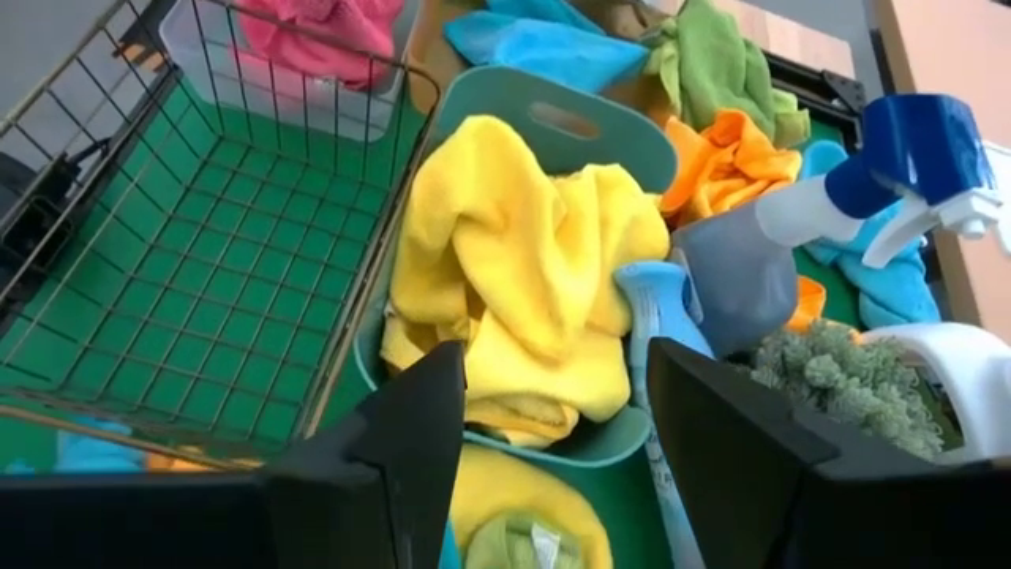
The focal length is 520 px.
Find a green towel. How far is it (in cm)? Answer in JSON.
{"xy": [517, 542], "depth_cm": 32.8}
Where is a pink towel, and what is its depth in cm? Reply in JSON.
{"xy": [324, 57], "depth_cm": 41.2}
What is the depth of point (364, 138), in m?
0.470
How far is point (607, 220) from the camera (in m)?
0.349
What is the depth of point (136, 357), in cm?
35.7
